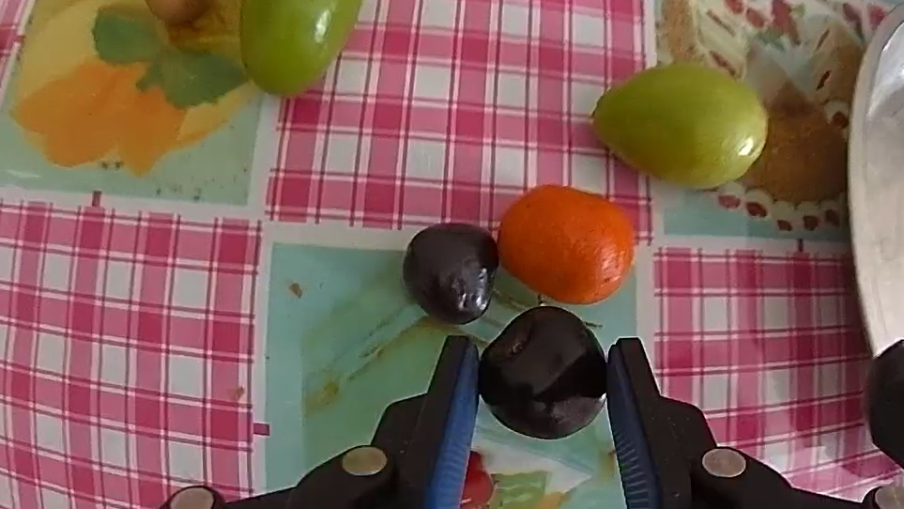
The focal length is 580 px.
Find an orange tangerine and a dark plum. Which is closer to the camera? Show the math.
Orange tangerine: pixel (566, 243), depth ≈ 14.9 cm
Dark plum: pixel (543, 385), depth ≈ 12.1 cm
Comparison: 12.1 < 14.9
Closer: dark plum
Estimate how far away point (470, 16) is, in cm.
19.0
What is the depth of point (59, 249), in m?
0.140
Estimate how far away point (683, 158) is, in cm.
16.7
